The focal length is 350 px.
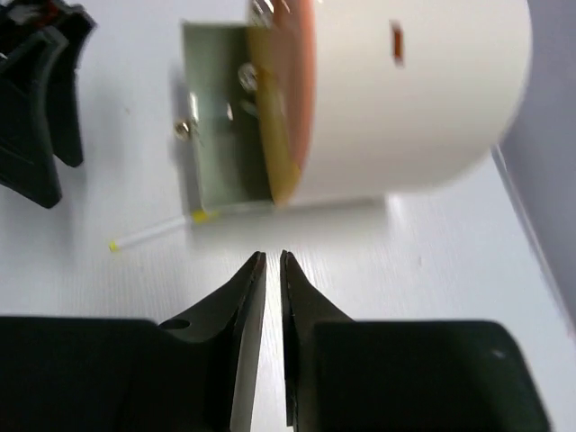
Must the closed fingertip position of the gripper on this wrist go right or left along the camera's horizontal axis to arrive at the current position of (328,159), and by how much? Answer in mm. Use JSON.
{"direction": "right", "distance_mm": 35}

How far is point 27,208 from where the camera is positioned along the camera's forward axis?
14.94 inches

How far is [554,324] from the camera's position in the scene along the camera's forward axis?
44.6 cm

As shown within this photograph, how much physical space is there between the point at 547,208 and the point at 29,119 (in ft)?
1.943

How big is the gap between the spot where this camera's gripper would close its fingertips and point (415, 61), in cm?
17.1

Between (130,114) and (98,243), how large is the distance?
16.5 cm

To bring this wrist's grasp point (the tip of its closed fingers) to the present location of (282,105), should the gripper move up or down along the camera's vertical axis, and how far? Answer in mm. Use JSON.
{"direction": "up", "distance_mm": 99}

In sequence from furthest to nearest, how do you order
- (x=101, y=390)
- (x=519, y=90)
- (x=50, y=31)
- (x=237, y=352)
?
(x=519, y=90) > (x=50, y=31) > (x=237, y=352) > (x=101, y=390)

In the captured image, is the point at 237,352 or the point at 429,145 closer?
the point at 237,352

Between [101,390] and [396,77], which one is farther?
[396,77]

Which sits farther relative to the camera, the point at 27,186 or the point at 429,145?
the point at 429,145

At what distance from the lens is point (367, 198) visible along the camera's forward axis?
0.453m

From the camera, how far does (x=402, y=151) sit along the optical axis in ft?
0.904

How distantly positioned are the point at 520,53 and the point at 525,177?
32.5 cm

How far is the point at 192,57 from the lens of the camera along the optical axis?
387mm

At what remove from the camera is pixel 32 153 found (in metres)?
0.230

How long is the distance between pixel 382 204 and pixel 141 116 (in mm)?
322

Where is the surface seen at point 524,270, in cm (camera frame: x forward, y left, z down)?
(46.2, -31.3, 6.5)

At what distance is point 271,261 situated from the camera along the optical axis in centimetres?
40.8

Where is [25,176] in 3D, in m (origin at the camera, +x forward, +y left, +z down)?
(0.237, 0.179, -0.030)

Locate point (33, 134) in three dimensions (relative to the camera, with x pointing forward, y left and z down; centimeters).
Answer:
(22.3, 16.3, -5.6)

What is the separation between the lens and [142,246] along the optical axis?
38.8 centimetres

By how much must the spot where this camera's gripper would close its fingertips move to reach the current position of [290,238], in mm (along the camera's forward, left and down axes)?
(270, -9, 4)

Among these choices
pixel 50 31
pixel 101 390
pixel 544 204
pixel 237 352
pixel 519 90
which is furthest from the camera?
pixel 544 204

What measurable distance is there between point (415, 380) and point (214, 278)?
37.5cm

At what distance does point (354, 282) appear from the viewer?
16.44 inches

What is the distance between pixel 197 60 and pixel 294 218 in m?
0.210
